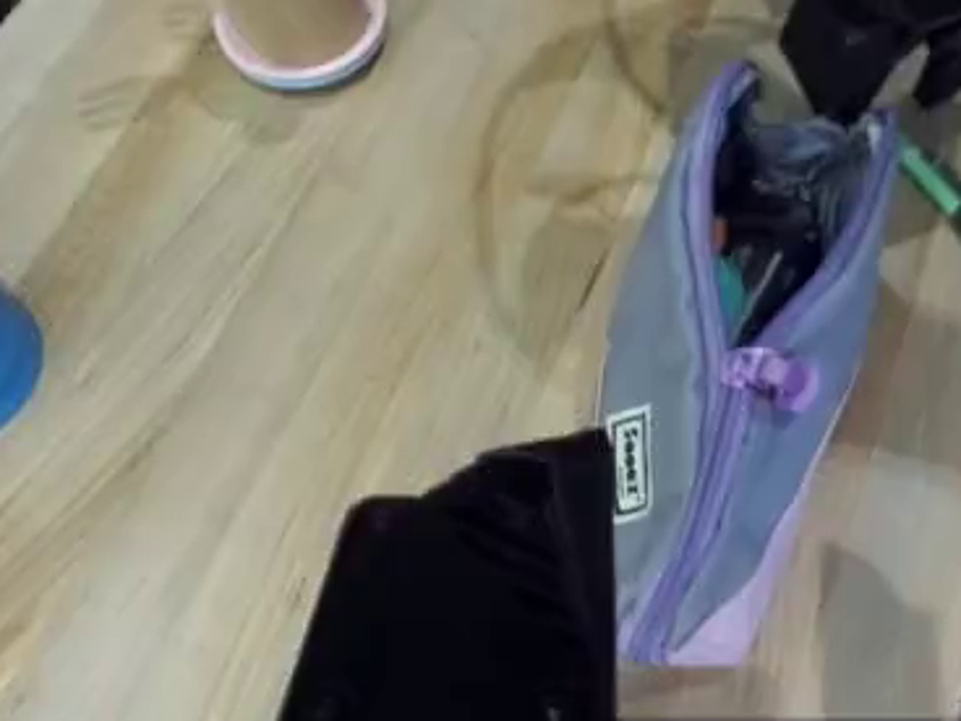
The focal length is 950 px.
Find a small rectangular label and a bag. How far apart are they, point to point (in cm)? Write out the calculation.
Small rectangular label: at (630, 421), depth ~ 33.7 cm
Bag: at (782, 249), depth ~ 39.0 cm
Offset in the image plane ~ 9.3 cm
Depth offset = 39.0 - 33.7 = 5.3 cm
Distance = sqrt(offset in the image plane**2 + depth offset**2) = sqrt(9.3**2 + 5.3**2) = 10.7 cm
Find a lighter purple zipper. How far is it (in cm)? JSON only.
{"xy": [735, 377], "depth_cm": 29.9}
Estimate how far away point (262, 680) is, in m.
0.353
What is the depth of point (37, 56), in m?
0.454
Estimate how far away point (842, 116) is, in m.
0.392
